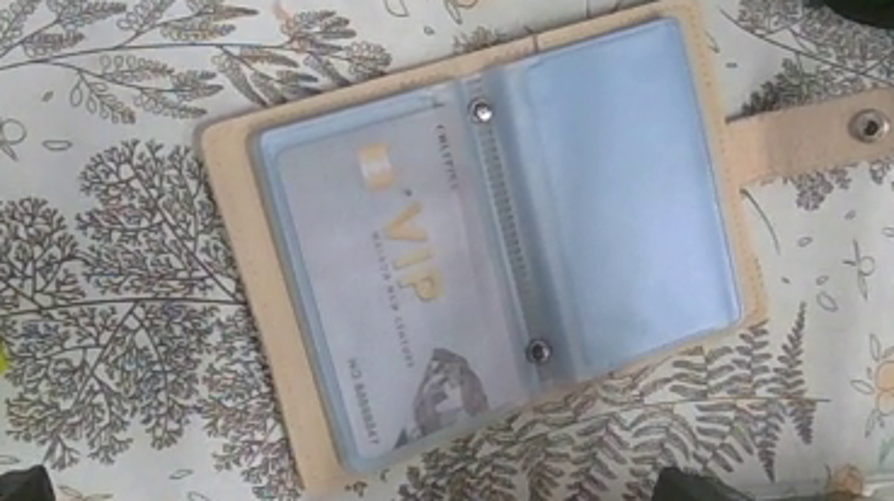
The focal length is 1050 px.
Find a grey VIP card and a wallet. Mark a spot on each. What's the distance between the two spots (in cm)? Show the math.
Grey VIP card: at (379, 192), depth ≈ 27.9 cm
Wallet: at (478, 209), depth ≈ 29.0 cm
Gap across the image ≈ 2.8 cm
Depth gap = 29.0 - 27.9 = 1.1 cm
Distance = sqrt(gap across the image^2 + depth gap^2) = sqrt(2.8^2 + 1.1^2) = 3.0 cm
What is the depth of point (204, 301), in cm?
27.5
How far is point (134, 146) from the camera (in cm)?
26.3
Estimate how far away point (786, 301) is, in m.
0.35
